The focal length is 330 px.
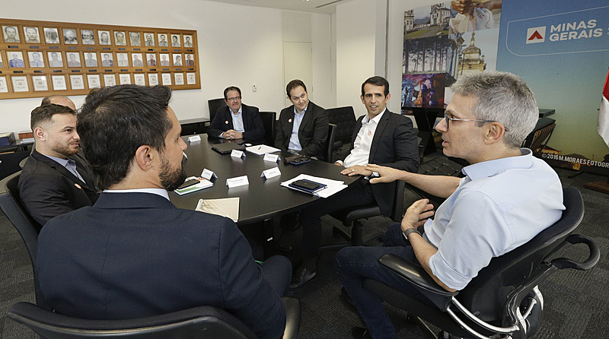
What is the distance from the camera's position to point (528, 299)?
1347 mm

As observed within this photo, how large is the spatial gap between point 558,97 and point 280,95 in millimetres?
5086

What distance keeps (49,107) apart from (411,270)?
2.26 m

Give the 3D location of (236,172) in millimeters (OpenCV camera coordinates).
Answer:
(-494, 25, 2379)

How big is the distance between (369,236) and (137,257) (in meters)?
2.42

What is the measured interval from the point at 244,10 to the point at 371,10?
2569mm

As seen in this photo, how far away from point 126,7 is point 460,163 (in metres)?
5.63

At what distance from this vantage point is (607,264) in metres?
2.50

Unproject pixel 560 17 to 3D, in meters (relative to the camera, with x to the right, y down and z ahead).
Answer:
(3.29, -1.95, 4.21)

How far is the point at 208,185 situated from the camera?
2.06m

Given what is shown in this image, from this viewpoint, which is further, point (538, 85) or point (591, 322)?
point (538, 85)

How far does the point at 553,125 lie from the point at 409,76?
240cm

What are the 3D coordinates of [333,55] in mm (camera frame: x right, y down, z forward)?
(710, -2776, 7957)

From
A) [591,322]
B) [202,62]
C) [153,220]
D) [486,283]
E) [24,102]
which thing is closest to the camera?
[153,220]

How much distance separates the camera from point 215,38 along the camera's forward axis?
643cm

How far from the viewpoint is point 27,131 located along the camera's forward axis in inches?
191

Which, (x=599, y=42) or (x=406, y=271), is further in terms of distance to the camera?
(x=599, y=42)

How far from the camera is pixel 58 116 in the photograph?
1987 millimetres

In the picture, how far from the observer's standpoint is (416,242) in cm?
137

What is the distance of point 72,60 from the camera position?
5.10 metres

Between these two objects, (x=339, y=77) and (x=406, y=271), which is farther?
(x=339, y=77)

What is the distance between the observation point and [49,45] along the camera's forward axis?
488 cm

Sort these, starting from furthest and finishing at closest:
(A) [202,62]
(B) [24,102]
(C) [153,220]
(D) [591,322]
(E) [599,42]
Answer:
(A) [202,62], (B) [24,102], (E) [599,42], (D) [591,322], (C) [153,220]
